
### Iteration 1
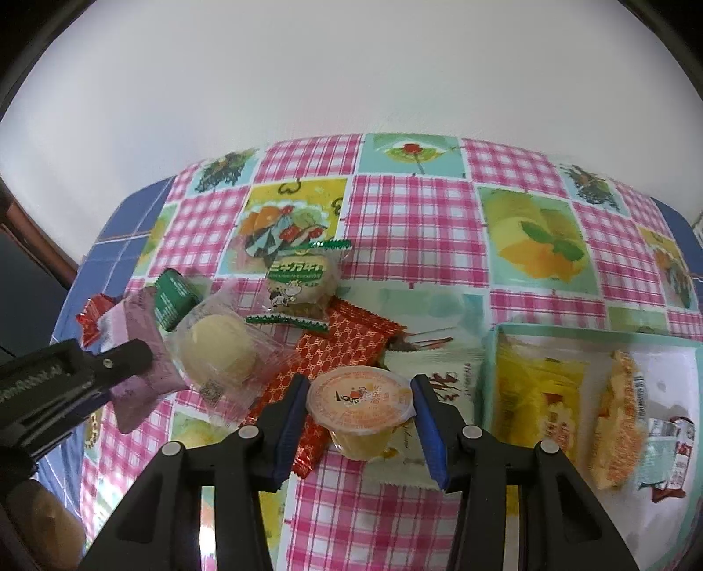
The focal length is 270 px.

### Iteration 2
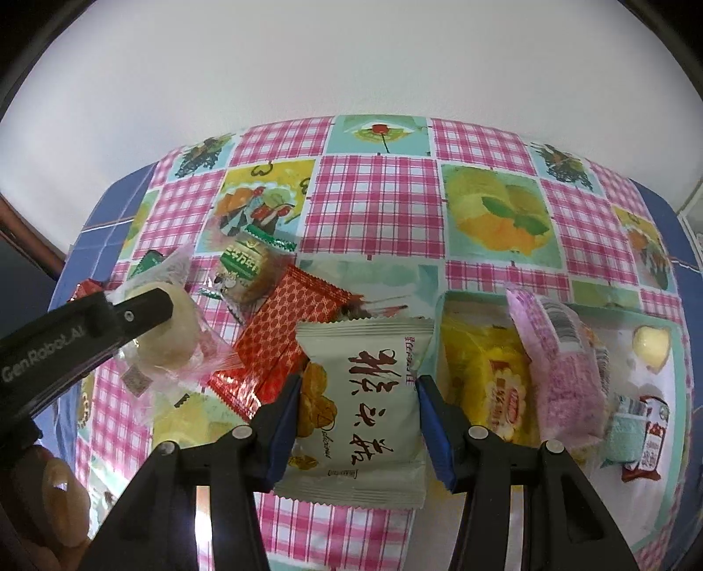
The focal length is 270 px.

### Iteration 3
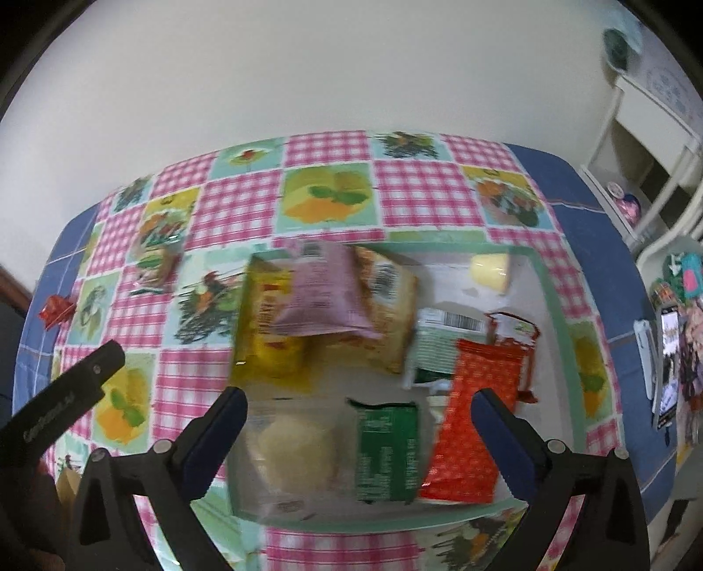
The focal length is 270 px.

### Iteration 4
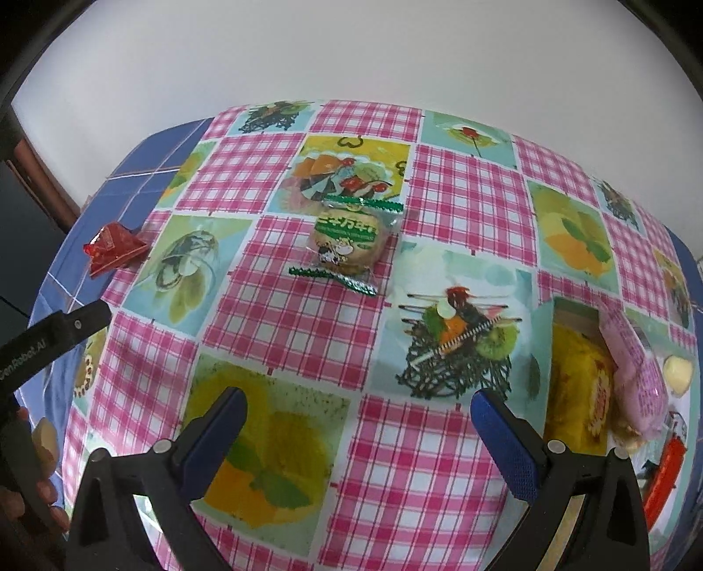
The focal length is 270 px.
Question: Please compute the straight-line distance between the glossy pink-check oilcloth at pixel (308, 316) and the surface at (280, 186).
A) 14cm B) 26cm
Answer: A

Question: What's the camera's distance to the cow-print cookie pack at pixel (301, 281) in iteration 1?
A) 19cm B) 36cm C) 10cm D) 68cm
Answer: A

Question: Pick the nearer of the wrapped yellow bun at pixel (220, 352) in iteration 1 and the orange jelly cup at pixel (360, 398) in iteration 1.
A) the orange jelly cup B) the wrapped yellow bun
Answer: A

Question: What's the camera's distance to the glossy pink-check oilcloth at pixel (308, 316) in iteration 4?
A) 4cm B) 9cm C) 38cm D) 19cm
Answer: D

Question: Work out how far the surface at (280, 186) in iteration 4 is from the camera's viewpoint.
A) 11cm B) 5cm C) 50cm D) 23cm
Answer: D

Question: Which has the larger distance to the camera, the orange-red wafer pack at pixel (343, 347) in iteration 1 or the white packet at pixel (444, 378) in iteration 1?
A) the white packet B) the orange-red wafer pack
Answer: B

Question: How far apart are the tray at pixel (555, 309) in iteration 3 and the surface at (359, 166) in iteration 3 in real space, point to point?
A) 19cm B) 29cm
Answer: B

